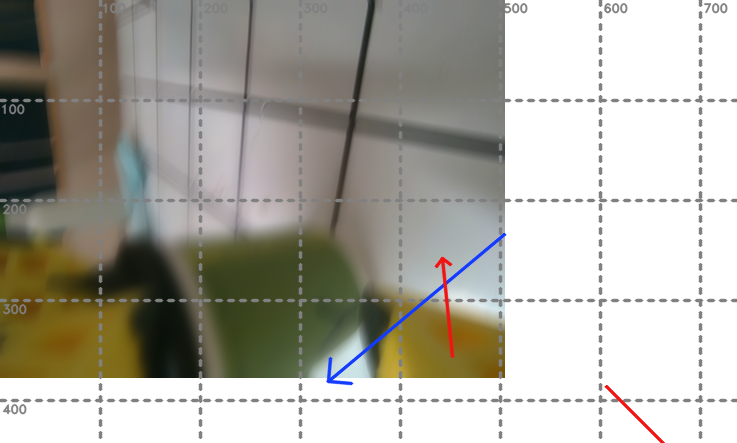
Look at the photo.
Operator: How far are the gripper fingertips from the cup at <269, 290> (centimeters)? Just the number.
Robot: 2.5
